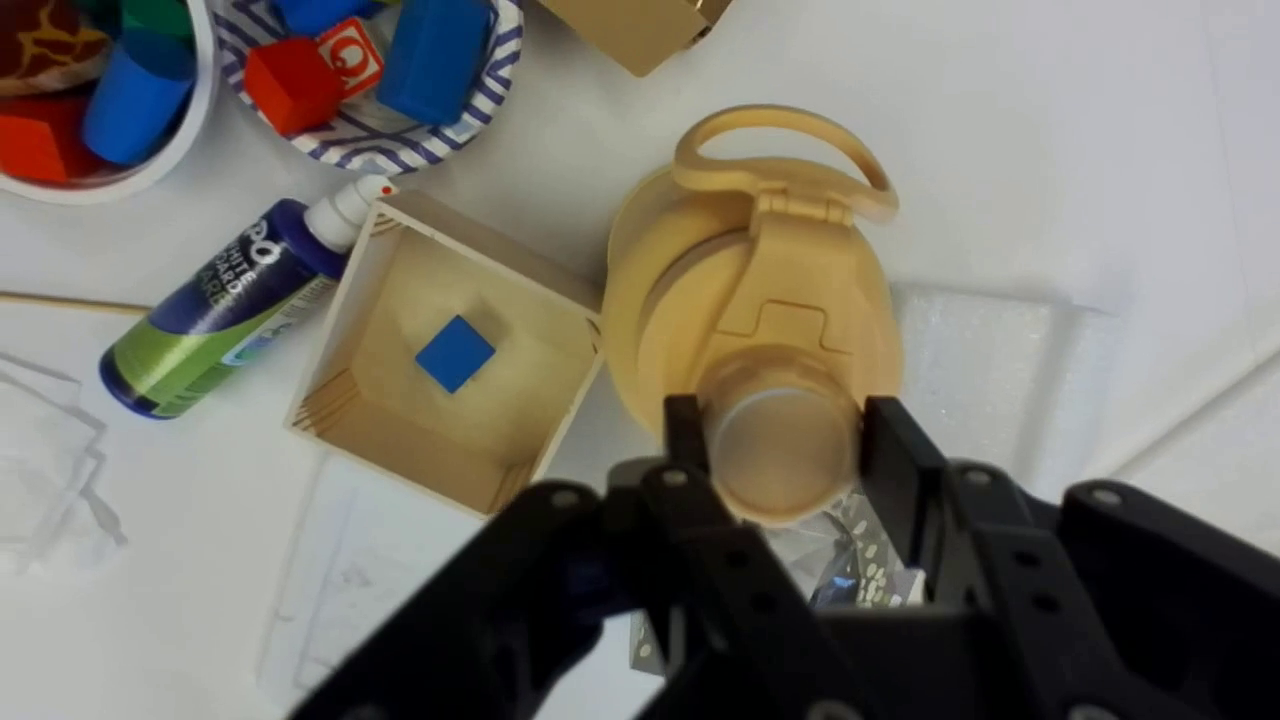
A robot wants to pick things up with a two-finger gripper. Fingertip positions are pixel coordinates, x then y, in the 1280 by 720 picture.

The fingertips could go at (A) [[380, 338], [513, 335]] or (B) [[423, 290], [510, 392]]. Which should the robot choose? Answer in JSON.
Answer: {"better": "B", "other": "slips"}

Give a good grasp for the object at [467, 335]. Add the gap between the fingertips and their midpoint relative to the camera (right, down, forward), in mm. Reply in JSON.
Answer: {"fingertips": [[427, 383], [494, 315]], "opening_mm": 57, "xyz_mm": [-103, -7, 409]}

